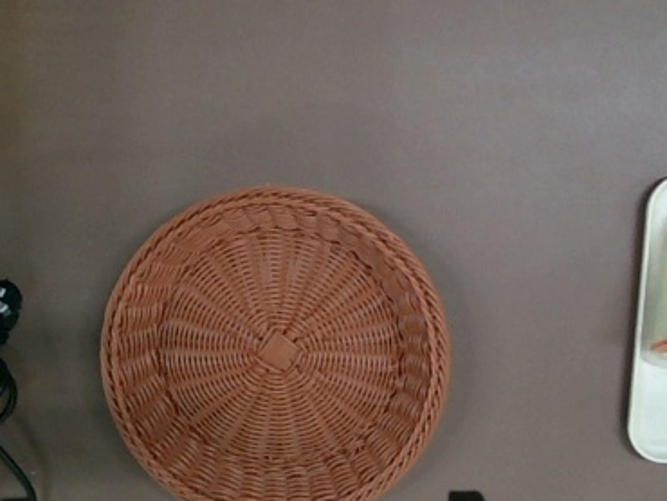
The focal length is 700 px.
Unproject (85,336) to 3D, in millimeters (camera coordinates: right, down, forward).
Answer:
(-227, 79, 641)

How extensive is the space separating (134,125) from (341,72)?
18.9 centimetres

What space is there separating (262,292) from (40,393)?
230 mm

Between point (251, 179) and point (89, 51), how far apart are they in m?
0.181

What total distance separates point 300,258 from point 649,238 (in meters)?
0.315

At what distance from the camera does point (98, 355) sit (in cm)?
64.3

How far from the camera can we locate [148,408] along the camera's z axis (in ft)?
2.018

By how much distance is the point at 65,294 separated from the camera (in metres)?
0.638

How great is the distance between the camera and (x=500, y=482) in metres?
0.650

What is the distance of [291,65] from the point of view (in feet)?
2.019

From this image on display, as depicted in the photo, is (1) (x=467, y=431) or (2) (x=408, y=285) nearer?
(2) (x=408, y=285)

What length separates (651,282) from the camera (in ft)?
2.057

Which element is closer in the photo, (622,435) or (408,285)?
(408,285)

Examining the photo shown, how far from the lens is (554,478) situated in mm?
649

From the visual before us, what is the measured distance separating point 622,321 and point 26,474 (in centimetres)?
57.3

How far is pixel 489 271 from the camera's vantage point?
24.88 inches

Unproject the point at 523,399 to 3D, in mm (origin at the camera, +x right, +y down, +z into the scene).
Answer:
(176, 138, 643)

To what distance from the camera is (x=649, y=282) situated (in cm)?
62.7

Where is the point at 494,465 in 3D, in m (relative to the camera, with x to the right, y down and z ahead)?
(0.151, 0.202, 0.649)

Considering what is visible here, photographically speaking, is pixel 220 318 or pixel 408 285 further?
pixel 220 318

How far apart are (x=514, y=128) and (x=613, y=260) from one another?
5.92 inches
